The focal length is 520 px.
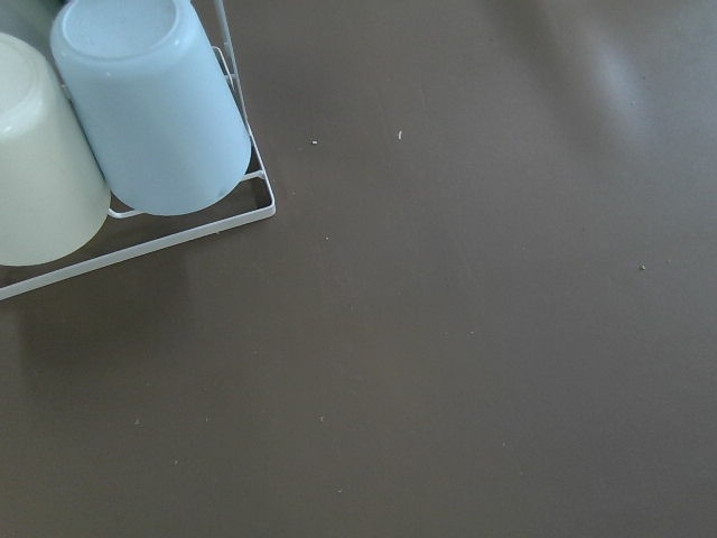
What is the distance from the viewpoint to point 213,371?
32.3 centimetres

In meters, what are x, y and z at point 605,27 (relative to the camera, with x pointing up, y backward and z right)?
(0.201, -0.427, 0.203)

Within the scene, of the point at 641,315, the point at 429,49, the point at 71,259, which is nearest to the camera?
the point at 71,259

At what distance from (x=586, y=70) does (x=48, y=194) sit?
1.275 ft

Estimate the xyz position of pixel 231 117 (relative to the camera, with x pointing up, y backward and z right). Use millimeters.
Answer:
(73, -246, -60)

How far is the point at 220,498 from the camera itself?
0.304m

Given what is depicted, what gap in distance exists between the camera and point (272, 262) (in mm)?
345

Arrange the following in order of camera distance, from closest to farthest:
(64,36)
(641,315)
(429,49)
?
(64,36) < (641,315) < (429,49)

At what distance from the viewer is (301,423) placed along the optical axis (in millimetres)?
320

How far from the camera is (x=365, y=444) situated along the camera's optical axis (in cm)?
32.0

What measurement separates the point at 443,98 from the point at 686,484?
0.312m

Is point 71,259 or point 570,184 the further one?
point 570,184

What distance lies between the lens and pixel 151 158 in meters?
0.227

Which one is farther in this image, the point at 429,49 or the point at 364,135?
the point at 429,49

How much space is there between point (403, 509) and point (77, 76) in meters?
0.279

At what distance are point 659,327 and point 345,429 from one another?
227 mm

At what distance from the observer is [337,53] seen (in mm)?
394

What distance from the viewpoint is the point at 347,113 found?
38.1 centimetres

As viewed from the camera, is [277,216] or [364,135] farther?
[364,135]

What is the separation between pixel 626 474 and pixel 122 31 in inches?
14.44

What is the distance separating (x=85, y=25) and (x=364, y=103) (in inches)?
8.56

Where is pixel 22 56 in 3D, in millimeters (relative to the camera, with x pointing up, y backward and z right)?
(83, -199, -129)

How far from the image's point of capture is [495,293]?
35.5 centimetres
